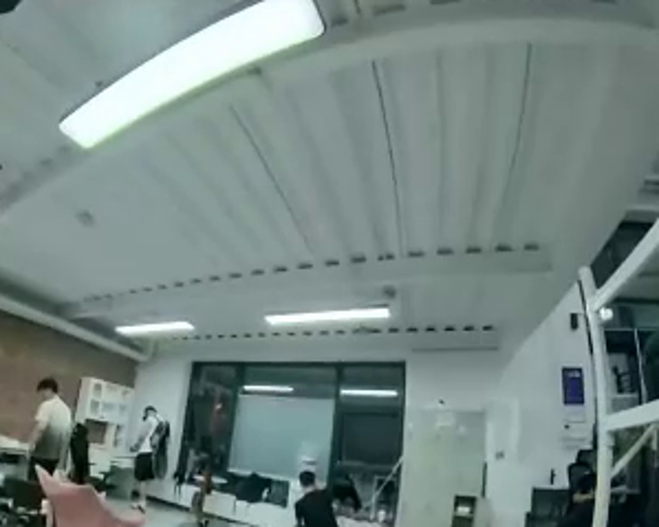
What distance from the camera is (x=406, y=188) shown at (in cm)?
237.9

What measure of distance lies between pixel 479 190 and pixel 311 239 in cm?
128.7

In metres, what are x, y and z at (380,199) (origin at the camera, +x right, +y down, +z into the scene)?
(0.351, -0.438, 2.475)

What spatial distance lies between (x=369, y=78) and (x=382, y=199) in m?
0.922

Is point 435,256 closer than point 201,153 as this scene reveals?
No

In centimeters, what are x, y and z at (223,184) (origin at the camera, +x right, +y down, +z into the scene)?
(-68.8, -56.6, 226.6)

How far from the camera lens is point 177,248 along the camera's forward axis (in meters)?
2.908

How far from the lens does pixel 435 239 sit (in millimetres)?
2864

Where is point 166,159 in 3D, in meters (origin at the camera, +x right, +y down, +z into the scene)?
(-0.985, -0.716, 2.010)

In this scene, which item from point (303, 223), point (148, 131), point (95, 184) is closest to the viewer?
point (148, 131)

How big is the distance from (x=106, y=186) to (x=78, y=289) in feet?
7.510

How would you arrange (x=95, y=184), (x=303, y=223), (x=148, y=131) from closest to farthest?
(x=148, y=131) → (x=95, y=184) → (x=303, y=223)

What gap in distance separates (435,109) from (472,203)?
84.9cm

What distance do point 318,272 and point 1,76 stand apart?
110.46 inches

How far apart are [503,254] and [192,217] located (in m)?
2.547

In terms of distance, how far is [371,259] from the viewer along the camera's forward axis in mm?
3134

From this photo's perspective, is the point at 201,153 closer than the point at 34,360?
Yes

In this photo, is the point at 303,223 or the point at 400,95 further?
the point at 303,223

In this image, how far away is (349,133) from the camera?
198.1 cm

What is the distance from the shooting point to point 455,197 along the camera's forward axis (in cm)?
243.7

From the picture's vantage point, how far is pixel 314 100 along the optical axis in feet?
5.833

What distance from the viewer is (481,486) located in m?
3.335

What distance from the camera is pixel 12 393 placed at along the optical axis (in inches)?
110.49
